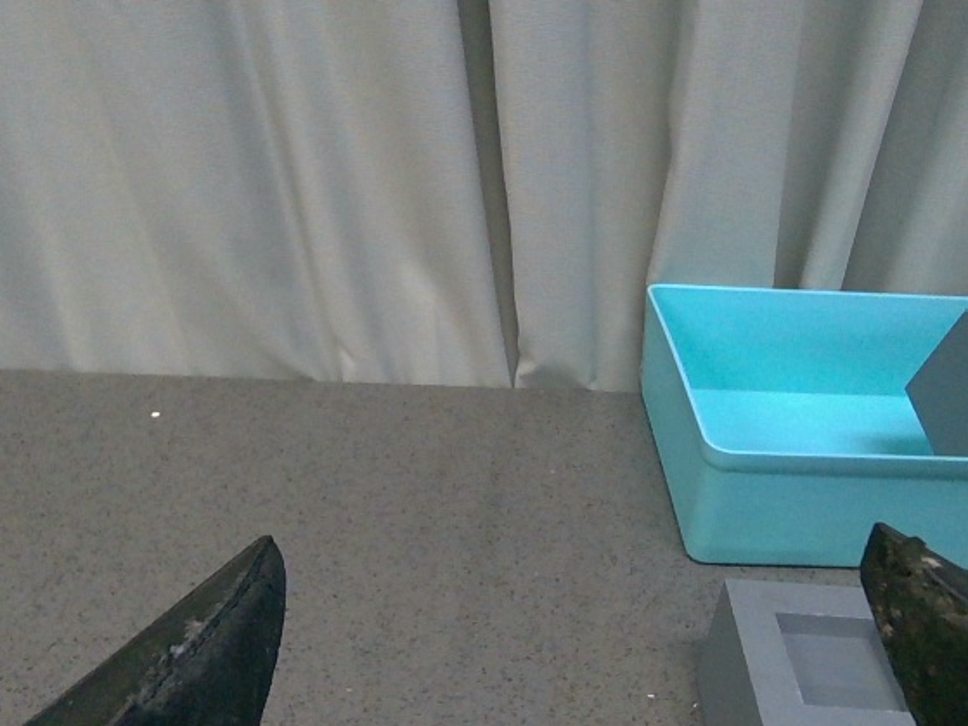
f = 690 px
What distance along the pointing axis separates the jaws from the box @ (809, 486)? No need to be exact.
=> 26 centimetres
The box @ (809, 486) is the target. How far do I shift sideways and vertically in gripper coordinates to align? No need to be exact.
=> right: 18 centimetres, down: 17 centimetres
